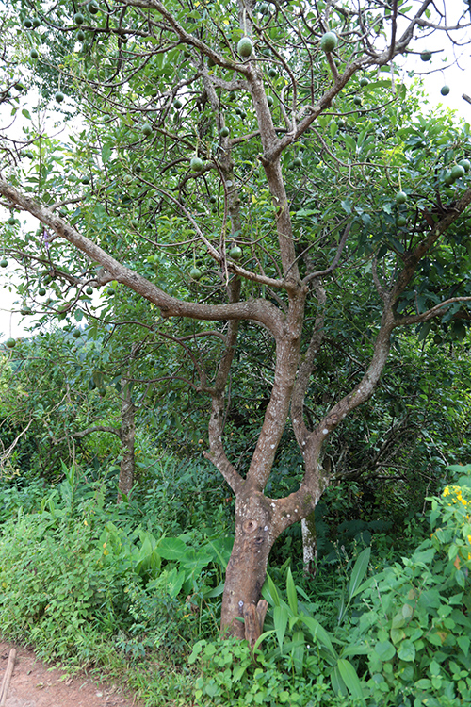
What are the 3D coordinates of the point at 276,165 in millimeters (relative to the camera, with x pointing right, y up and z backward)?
(236, 1083, -2660)

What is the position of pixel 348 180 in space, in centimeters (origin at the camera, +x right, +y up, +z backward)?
(66, 101, -269)

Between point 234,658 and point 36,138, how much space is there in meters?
3.10

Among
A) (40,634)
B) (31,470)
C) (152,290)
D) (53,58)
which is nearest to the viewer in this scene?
(152,290)

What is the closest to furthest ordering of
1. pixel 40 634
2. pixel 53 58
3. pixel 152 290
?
pixel 152 290 < pixel 40 634 < pixel 53 58

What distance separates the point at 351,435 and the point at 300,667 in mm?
2117

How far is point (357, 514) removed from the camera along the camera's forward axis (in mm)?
4656

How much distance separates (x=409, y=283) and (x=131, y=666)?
9.90 ft

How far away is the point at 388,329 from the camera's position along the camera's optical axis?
3082mm

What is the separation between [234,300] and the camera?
131 inches

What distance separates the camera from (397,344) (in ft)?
12.3

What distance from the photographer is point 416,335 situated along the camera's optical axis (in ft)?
13.3

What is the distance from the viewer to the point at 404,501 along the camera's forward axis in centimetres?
447

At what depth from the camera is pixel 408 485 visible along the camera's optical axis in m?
4.27

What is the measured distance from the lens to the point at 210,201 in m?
3.52

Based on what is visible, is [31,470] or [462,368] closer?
[462,368]

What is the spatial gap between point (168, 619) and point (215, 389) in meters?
1.54

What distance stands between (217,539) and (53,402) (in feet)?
9.03

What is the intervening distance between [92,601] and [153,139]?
3277mm

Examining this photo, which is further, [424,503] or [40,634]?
[424,503]

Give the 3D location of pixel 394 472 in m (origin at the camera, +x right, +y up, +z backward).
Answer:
(1.56, -1.17, -4.54)

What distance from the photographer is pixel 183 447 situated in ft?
14.3

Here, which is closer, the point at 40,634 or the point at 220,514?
the point at 40,634
